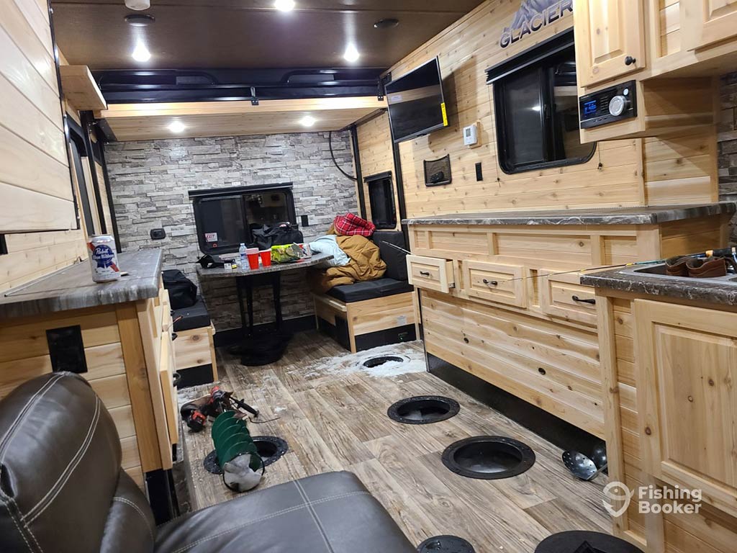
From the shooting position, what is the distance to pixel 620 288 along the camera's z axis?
168cm

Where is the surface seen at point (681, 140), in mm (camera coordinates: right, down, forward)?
(1349, -588, 2232)

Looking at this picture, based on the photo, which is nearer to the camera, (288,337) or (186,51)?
(186,51)

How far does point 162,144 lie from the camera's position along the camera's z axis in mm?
5434

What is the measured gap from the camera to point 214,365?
4.44 metres

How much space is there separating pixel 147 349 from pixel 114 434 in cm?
29

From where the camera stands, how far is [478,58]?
3.74 meters

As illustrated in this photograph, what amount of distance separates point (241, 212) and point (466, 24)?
10.1 ft

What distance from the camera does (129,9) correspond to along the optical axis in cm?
317

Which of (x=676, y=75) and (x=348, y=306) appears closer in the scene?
(x=676, y=75)

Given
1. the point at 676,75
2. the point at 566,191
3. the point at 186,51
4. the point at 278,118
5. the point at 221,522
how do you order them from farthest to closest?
the point at 278,118, the point at 186,51, the point at 566,191, the point at 676,75, the point at 221,522

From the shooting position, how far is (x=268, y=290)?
585 centimetres

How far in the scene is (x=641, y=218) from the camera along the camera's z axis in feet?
6.42

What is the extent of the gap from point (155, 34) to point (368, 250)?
2.70m

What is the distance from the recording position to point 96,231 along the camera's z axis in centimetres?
449

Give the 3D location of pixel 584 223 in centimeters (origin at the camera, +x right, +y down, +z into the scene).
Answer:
(94, -23, 225)

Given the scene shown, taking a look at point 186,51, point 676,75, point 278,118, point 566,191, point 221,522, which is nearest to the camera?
point 221,522

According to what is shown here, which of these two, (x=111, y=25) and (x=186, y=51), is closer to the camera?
(x=111, y=25)

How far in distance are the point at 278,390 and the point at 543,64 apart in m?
2.93

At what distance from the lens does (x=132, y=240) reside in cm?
538

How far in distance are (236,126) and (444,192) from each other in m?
2.26

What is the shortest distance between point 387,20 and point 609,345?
9.96ft

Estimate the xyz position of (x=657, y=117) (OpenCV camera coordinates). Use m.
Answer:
(1.12, -0.62, 2.01)
